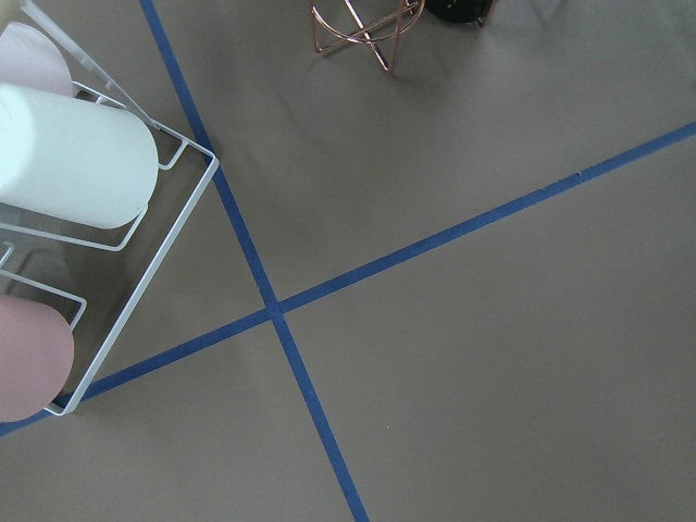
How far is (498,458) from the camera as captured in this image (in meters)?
0.38

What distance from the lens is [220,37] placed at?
1.365 ft

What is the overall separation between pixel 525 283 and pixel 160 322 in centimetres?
28.5

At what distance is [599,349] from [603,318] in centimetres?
2.5

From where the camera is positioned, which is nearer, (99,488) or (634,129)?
(99,488)

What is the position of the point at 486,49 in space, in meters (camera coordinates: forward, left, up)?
(0.417, -0.114, 0.177)

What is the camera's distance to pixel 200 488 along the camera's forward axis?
37.5cm

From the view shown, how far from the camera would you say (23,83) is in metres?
0.29

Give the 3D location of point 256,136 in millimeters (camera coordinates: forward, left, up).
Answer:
(407, 74, 103)

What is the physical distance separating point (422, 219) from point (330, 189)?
7.7 cm

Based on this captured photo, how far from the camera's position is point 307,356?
0.39m

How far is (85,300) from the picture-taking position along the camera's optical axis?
0.38 meters

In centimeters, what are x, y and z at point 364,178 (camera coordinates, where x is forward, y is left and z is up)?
(40.4, -1.3, 6.8)

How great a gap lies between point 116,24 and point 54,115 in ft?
0.69

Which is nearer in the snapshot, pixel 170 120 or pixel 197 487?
pixel 197 487

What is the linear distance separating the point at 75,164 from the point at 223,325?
16.7 centimetres

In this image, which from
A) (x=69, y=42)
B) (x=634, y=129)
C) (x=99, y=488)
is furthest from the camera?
(x=634, y=129)

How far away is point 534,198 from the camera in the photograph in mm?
403

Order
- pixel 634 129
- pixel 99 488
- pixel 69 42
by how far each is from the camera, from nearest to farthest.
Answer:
pixel 69 42
pixel 99 488
pixel 634 129

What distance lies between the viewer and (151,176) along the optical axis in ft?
1.01

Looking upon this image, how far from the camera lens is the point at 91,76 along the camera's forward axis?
1.342 ft

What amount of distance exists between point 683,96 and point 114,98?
463 millimetres
